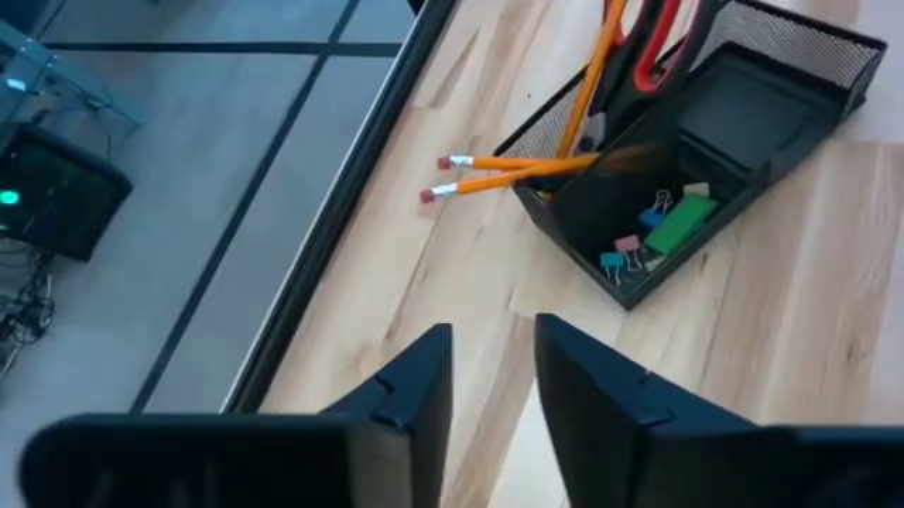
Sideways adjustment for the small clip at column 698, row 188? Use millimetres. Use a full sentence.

The lateral move that lines the hand up with the small clip at column 698, row 188 is 155 mm to the right.

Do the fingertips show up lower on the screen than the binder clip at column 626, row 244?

Yes.

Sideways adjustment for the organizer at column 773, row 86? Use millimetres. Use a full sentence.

The lateral move that lines the hand up with the organizer at column 773, row 86 is 219 mm to the right.

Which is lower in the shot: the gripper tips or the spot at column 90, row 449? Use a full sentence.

In the shot, the spot at column 90, row 449 appears lower than the gripper tips.

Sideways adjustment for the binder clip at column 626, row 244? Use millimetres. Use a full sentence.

The lateral move that lines the hand up with the binder clip at column 626, row 244 is 111 mm to the right.

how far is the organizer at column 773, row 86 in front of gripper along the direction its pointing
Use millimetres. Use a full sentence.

The fingertips would come level with the organizer at column 773, row 86 after a forward move of 255 mm.

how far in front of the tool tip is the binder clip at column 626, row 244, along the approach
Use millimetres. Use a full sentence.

Counting only the direction the gripper points, the binder clip at column 626, row 244 is ahead of the jaw tips by 213 mm.

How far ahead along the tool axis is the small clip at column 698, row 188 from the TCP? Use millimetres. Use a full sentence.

The axial distance from the jaws to the small clip at column 698, row 188 is 212 mm.

